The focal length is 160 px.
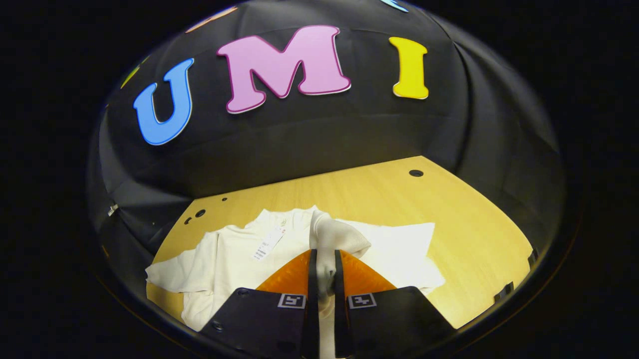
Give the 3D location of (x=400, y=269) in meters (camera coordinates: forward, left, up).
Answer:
(0.196, -0.126, -0.152)

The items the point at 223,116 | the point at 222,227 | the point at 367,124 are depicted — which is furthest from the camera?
the point at 367,124

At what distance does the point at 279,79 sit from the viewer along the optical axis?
1.103ft

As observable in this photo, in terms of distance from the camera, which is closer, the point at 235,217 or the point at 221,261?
the point at 221,261

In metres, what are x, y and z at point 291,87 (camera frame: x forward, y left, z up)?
(0.364, 0.080, 0.305)

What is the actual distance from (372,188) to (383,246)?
0.257m

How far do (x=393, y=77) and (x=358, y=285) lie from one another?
600 mm

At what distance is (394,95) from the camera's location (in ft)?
1.401

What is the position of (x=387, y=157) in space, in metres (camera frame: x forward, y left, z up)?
(0.627, -0.284, 0.124)

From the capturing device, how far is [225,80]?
289mm

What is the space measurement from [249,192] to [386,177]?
0.523m

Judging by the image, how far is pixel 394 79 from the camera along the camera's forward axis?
0.380 metres

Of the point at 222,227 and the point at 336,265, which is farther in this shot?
the point at 222,227

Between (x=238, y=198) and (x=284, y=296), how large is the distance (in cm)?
59.6

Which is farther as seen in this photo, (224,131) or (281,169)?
(281,169)

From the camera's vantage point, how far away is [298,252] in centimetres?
30.7

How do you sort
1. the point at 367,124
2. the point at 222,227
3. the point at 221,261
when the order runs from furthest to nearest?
the point at 367,124, the point at 222,227, the point at 221,261

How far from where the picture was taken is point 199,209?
1.767 feet

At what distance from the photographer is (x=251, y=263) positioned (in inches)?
11.20

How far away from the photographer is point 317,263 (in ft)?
0.367

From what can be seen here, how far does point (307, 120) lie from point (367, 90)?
8.81 inches

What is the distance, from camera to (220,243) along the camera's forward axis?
343mm

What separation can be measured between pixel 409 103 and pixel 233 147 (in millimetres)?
646
